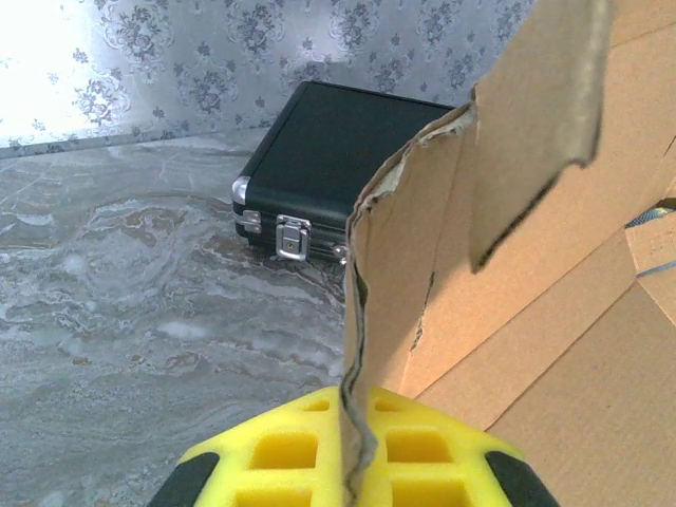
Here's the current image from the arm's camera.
depth at the point at (16,456) (cm): 22
the point at (100,285) distance to camera (cm): 31
distance from camera to the point at (281,189) (cm): 31
3D distance between the point at (224,394) and the point at (100,285) (cm): 13
direct distance the point at (294,247)–the point at (255,308) (cm): 5
depth reading for the point at (219,417) (cm): 25
